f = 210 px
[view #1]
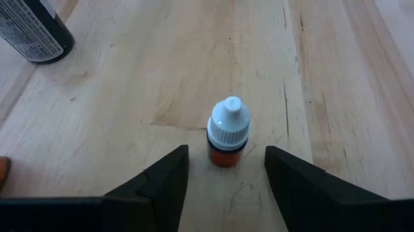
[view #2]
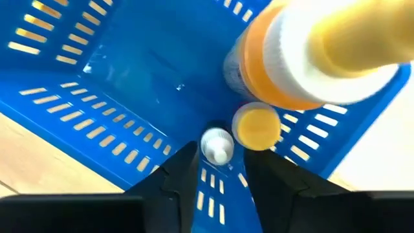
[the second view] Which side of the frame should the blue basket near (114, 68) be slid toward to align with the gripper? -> Right.
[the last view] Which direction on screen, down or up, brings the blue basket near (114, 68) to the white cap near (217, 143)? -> Down.
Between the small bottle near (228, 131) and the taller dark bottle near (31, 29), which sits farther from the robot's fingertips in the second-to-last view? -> The taller dark bottle.
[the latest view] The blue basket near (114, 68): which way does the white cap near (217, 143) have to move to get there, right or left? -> Left.
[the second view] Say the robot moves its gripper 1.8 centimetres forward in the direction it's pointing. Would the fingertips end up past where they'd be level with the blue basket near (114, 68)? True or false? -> False.
